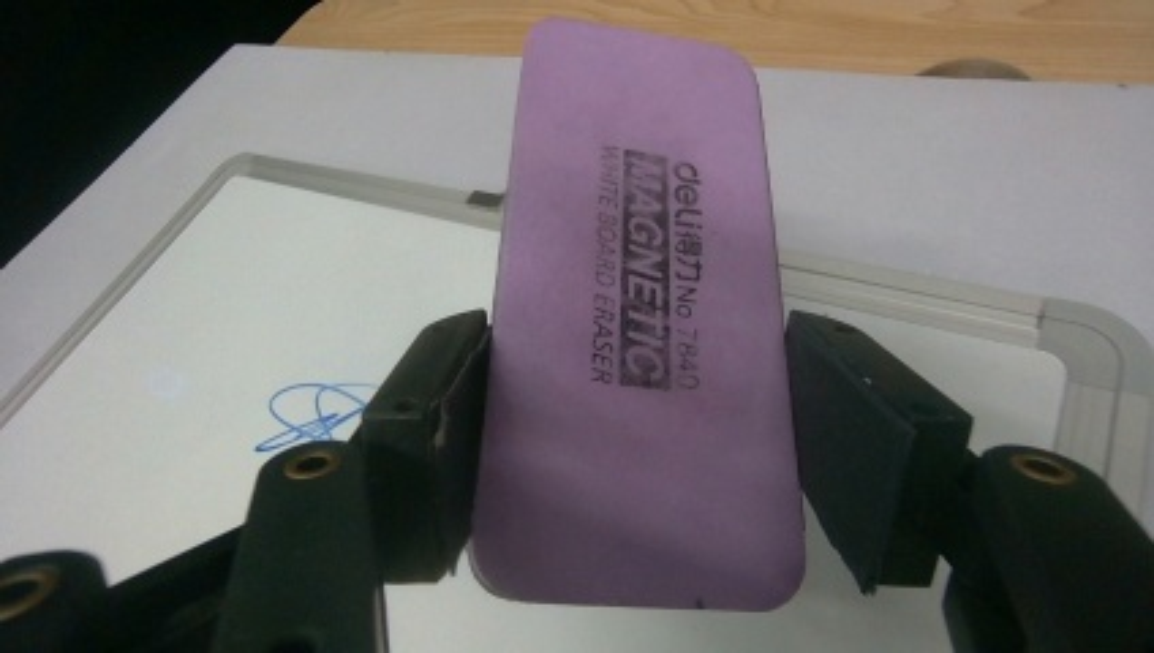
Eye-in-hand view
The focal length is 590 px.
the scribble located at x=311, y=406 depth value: 10 inches
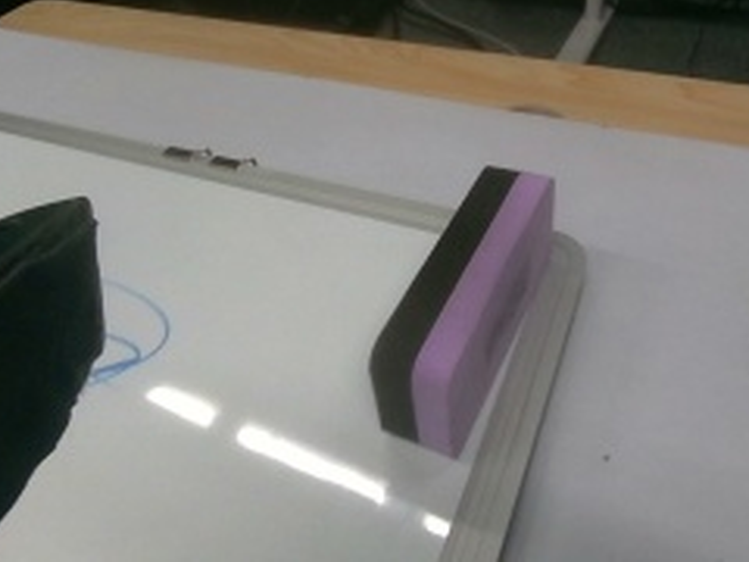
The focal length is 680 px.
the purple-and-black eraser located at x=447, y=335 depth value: 9 inches
